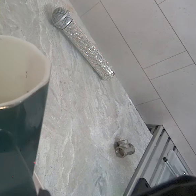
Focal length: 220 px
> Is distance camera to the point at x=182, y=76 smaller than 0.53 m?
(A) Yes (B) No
B
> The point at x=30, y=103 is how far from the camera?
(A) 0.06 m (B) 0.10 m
B
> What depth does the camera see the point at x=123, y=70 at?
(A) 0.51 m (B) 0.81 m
B
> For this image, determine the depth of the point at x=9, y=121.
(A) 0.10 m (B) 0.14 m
A
